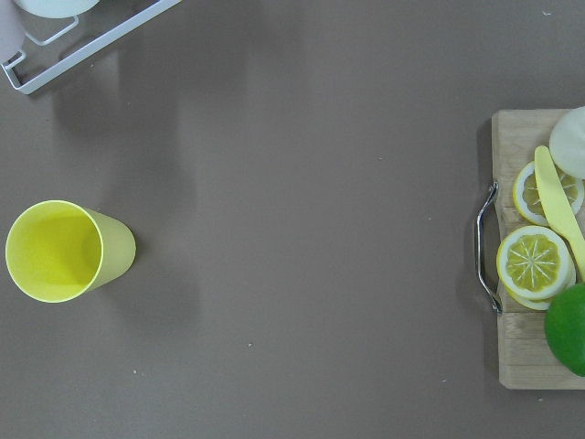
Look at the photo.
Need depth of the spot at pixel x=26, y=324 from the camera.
40 centimeters
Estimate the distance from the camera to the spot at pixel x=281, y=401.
38 centimeters
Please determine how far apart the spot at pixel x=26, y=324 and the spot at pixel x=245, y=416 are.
22 centimeters
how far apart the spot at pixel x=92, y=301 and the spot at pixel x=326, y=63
31 centimeters
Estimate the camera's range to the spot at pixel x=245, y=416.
38 centimeters
